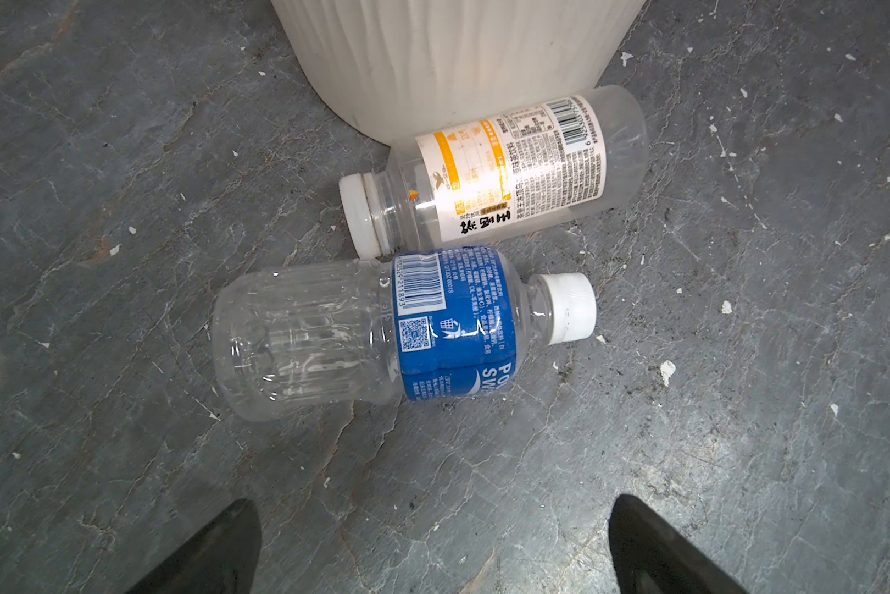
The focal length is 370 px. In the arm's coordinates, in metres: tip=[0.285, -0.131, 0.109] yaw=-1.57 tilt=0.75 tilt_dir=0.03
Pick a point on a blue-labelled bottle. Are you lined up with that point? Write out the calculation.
Blue-labelled bottle: at (394, 331)
Going straight down, the gripper lands at: (437, 478)
Error right in the image ≈ -0.015 m
Error up in the image ≈ 0.057 m
Image right, in the arm's axes = (cos(yaw), sin(yaw)) = (cos(-1.57), sin(-1.57)) = (0.001, -1.000)
Image up, in the arm's axes = (-sin(yaw), cos(yaw)) = (1.000, 0.001)
Move = error right * image right + error up * image up = -0.015 * (0.001, -1.000) + 0.057 * (1.000, 0.001) = (0.057, 0.015) m
New position = tip + move = (0.285, -0.131) + (0.057, 0.015) = (0.342, -0.116) m
Length of the move = sqrt(0.057^2 + 0.015^2) = 0.059 m
Lined up (within 0.02 m)? 0.059 >= 0.02, so no
